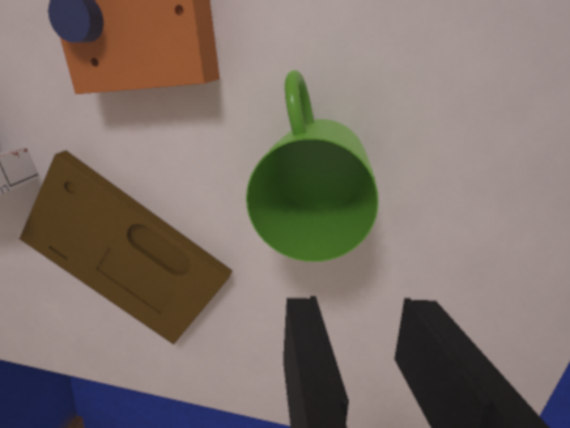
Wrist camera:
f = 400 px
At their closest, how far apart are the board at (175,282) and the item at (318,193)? 108 millimeters
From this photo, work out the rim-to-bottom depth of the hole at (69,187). 5 millimeters
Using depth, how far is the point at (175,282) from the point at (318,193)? 184 millimeters
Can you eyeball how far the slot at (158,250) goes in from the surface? 8 millimeters
